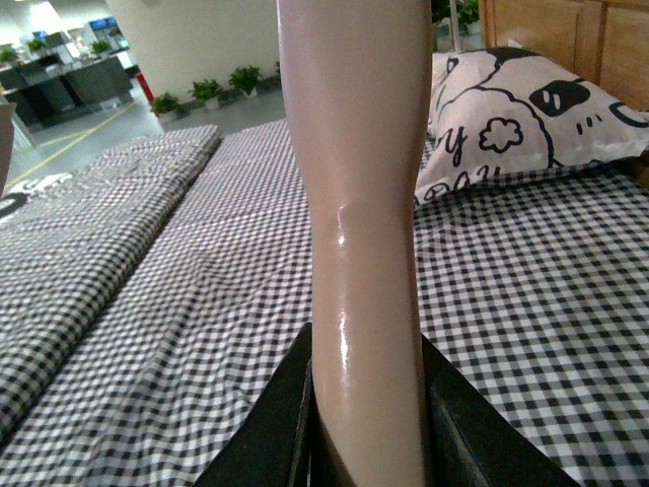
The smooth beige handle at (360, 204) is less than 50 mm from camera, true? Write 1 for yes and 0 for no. 0
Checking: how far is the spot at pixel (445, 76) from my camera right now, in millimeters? 882 mm
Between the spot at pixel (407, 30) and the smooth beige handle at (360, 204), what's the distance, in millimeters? 47 mm
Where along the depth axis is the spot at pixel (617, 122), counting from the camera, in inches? 24.8 in
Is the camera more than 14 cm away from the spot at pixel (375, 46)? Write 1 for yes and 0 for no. 0
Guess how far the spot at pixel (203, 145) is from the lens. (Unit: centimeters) 143.1 cm
